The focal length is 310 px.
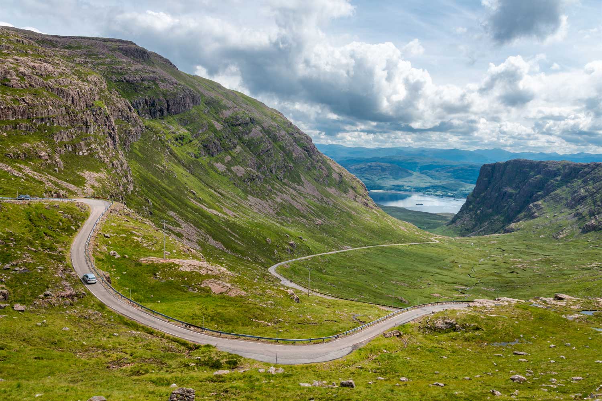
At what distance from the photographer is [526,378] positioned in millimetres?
42562

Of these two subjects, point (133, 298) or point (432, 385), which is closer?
point (432, 385)

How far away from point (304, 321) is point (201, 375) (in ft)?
103

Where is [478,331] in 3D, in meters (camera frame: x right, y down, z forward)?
(40.32, 29.91, 70.50)

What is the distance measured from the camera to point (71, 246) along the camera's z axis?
214ft

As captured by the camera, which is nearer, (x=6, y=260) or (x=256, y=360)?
(x=256, y=360)

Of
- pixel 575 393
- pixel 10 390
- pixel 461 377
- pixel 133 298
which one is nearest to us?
pixel 10 390

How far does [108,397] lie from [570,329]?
98371 millimetres

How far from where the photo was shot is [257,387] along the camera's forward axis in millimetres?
34781

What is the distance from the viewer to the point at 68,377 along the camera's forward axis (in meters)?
32.4

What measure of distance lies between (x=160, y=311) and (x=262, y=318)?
18.5 meters

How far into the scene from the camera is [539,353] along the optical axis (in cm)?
5784

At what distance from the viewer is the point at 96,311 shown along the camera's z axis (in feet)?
161

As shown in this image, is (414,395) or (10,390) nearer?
(10,390)

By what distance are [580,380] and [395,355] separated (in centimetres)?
2443

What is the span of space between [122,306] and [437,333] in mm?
64483

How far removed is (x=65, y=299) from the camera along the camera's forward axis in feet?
162

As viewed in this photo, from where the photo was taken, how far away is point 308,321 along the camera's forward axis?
65312mm

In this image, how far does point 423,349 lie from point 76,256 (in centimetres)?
7071

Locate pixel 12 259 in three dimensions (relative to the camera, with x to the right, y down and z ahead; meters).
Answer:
(-48.56, 9.89, 52.09)

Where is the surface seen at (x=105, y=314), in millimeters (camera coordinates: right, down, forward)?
(-30941, 18094, 49094)

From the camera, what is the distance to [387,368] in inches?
1890

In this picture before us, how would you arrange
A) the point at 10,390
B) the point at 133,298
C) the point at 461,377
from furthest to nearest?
1. the point at 133,298
2. the point at 461,377
3. the point at 10,390
